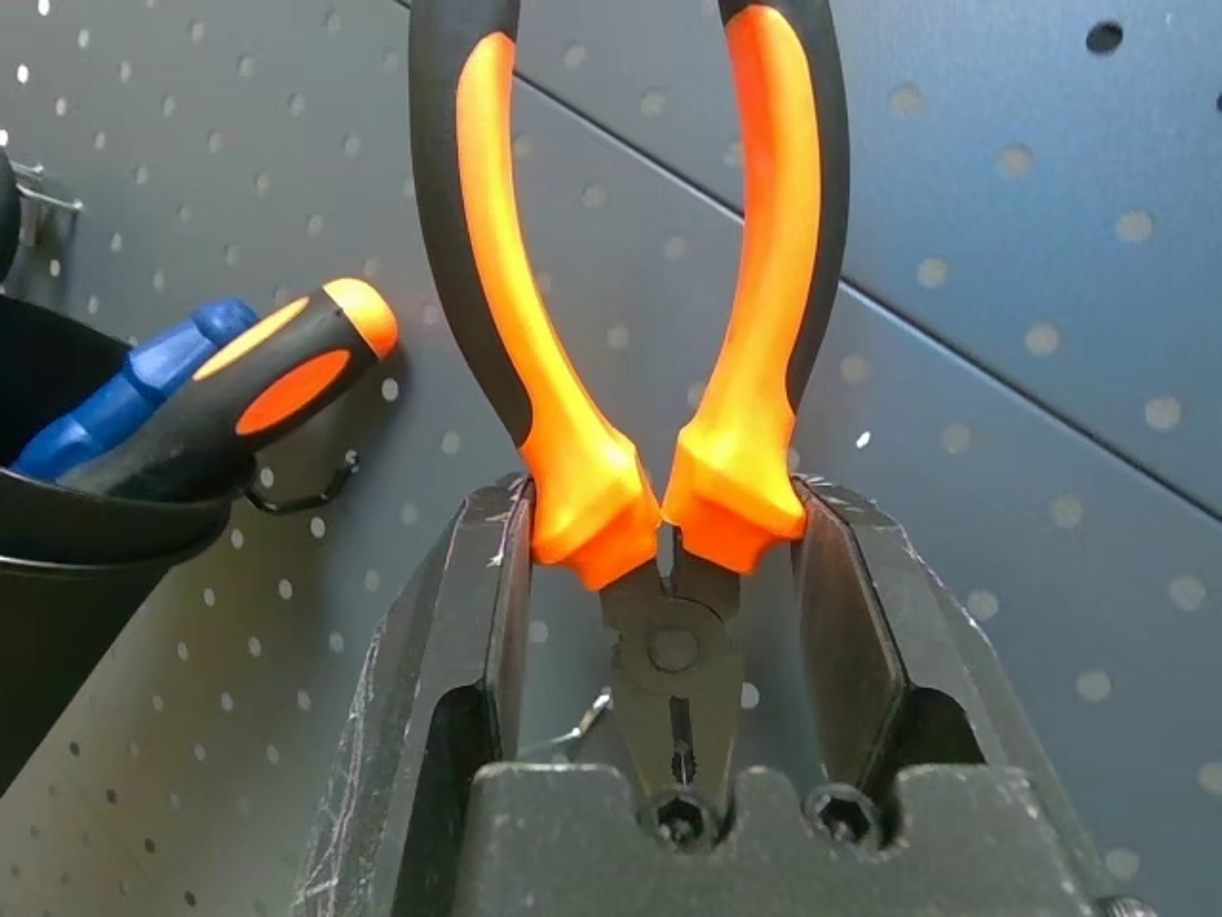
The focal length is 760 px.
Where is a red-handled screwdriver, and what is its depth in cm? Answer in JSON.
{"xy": [277, 373], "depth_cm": 17.7}
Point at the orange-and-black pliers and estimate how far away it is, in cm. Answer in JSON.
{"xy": [732, 505], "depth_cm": 11.2}
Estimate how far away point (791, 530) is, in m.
0.114
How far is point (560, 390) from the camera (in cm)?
10.5
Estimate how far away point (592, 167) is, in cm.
18.2
